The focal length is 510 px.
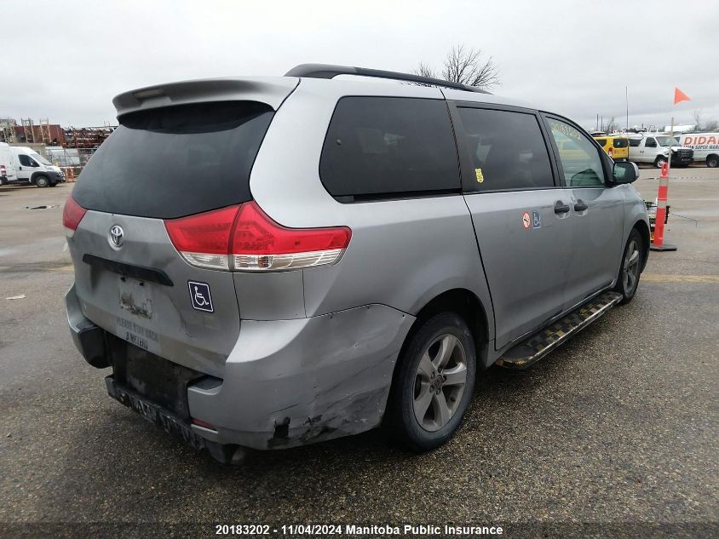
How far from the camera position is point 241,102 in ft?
6.74

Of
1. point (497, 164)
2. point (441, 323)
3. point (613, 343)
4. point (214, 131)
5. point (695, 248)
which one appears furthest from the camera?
point (695, 248)

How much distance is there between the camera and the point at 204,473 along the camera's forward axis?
2.46m

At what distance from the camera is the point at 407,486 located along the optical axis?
2.34 metres

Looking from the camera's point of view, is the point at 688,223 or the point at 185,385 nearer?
the point at 185,385

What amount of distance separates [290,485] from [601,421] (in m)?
1.75

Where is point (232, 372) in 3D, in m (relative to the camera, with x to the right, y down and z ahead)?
(-0.46, 0.37, 1.86)

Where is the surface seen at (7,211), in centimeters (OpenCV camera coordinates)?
(-1087, -179, 1579)

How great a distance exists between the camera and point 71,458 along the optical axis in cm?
261

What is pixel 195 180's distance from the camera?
200 cm

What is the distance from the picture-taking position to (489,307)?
275 cm

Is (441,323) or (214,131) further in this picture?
(441,323)

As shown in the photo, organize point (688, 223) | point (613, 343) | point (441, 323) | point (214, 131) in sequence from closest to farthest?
point (214, 131) < point (441, 323) < point (613, 343) < point (688, 223)

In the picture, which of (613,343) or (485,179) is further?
(613,343)

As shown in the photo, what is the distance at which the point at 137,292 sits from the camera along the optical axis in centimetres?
221

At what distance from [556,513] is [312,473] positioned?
1096mm

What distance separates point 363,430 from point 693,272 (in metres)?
5.70

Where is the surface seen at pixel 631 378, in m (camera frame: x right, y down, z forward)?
(1.79, 0.72, 3.37)

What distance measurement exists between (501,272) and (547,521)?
4.03 ft

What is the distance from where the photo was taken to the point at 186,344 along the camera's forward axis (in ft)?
6.70

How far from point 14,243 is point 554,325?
987 cm

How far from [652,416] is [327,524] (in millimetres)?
1961

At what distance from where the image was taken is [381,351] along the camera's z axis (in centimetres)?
214
